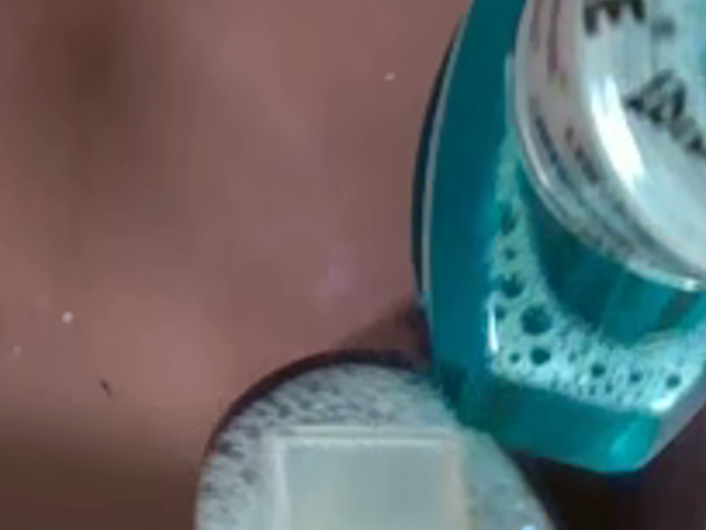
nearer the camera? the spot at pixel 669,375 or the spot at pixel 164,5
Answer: the spot at pixel 669,375
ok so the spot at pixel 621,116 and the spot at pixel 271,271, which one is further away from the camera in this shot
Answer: the spot at pixel 271,271
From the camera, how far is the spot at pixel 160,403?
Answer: 25 centimeters
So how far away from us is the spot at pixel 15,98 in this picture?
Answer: 24 centimeters
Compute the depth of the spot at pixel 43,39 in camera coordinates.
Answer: 24 centimeters
